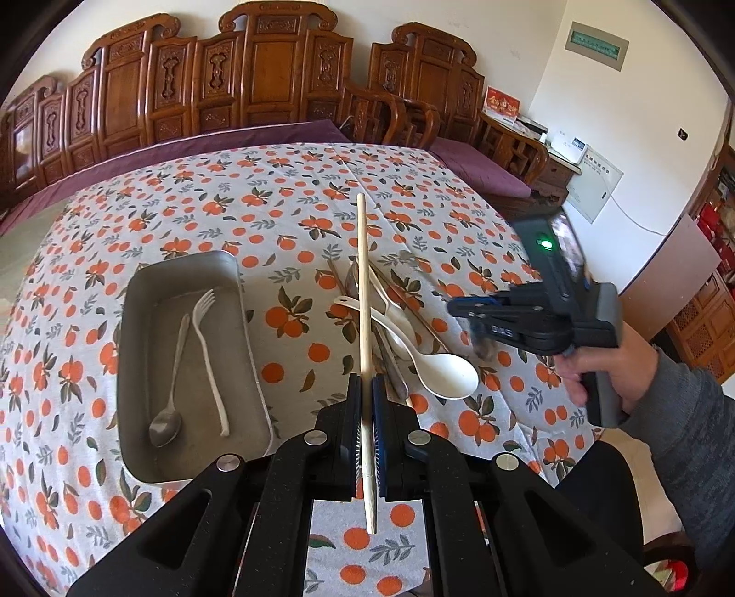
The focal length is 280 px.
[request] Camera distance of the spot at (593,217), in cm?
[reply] 126
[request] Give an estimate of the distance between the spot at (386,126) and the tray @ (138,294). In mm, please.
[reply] 905
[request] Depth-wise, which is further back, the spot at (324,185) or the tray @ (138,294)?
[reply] spot at (324,185)
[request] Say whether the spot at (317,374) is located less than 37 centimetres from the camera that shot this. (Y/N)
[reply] Y
